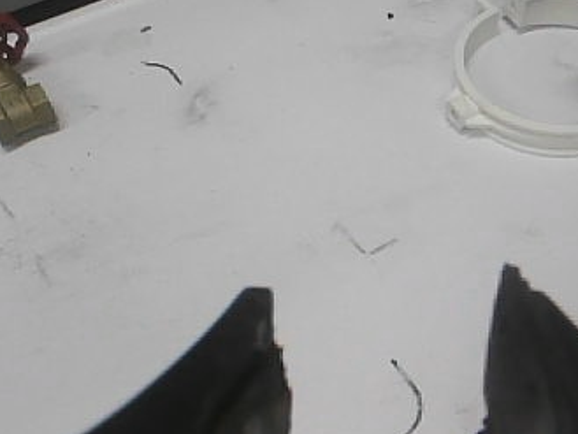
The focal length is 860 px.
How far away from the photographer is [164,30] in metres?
0.567

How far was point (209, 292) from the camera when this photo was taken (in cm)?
43.8

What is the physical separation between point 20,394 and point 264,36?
264 millimetres

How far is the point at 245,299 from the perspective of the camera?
12.2 centimetres

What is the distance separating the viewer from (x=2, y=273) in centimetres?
45.7

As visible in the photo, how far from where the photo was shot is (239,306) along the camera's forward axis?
119 millimetres

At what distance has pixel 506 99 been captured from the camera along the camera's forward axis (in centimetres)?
50.4

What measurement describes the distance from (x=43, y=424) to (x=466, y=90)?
0.276 metres

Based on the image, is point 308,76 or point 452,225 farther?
point 308,76

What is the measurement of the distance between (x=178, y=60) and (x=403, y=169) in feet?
0.550

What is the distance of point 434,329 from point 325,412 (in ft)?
0.214

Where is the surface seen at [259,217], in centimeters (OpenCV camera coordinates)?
(-1.6, 0.0, 46.5)

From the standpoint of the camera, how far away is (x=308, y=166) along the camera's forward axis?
0.485 metres

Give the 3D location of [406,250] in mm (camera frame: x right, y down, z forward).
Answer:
(60, 17, 443)

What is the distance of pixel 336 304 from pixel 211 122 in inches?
5.83

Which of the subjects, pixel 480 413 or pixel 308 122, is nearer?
pixel 480 413

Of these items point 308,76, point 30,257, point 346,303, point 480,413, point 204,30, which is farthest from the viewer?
point 204,30

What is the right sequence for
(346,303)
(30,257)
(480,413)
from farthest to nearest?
(30,257)
(346,303)
(480,413)

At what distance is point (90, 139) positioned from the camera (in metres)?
0.511

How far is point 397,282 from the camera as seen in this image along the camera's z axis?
1.415 ft

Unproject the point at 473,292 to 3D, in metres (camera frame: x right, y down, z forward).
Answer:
(0.091, 0.038, 0.423)

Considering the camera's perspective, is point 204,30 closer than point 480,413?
No

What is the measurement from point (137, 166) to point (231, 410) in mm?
410
